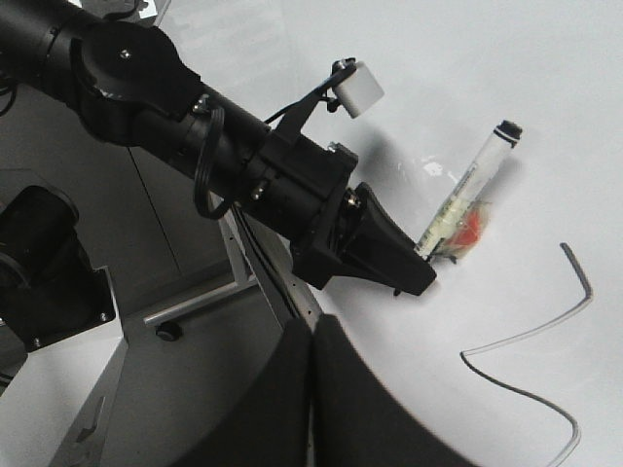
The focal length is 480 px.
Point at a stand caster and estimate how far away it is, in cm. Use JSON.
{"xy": [169, 332], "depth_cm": 135.5}
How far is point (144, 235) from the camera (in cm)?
127.7
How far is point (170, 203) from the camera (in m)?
1.243
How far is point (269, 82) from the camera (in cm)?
52.4
